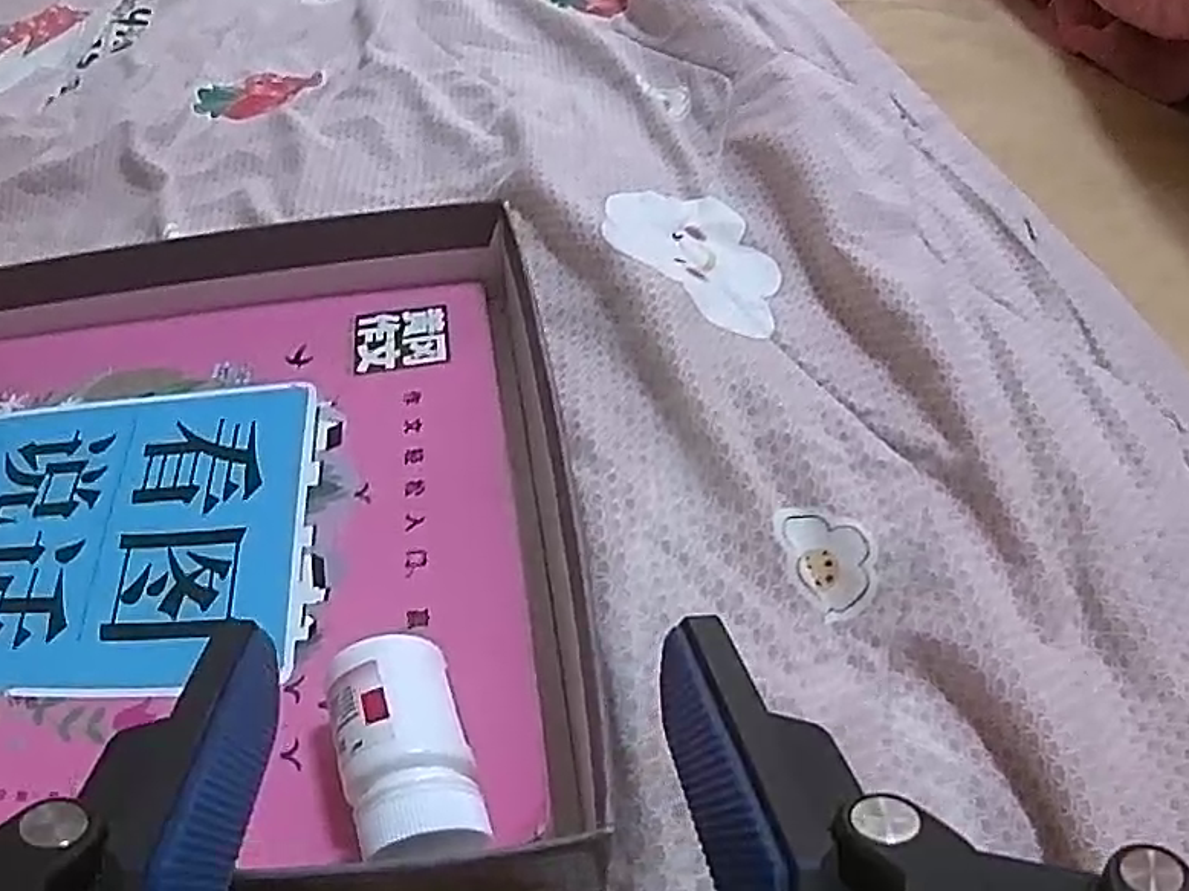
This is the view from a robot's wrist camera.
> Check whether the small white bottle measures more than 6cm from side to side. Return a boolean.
False
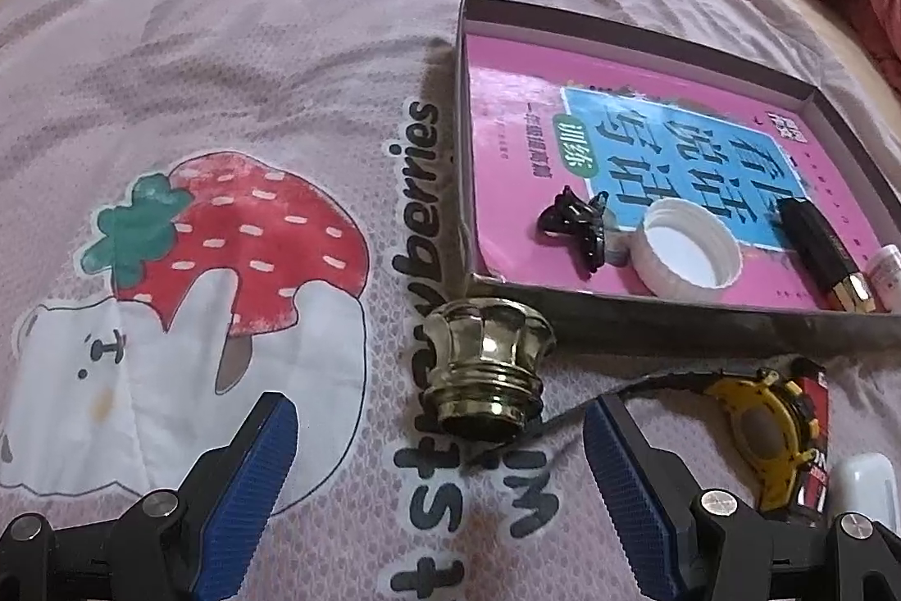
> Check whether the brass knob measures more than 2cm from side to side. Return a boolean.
True
